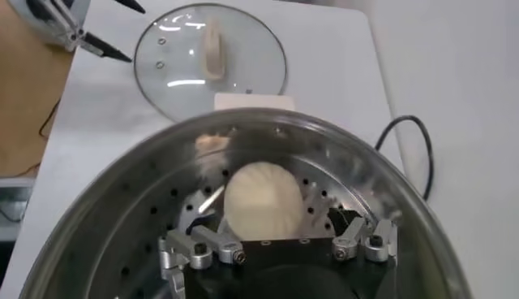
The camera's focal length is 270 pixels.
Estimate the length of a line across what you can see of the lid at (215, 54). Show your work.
Real span ≈ 26.4 cm
Endpoints: (136, 76), (276, 38)
Span in the image = √((276 − 136)² + (76 − 38)²) = 145 px
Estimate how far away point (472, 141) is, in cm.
46.1
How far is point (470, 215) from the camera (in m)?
0.409
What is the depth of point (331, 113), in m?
0.474
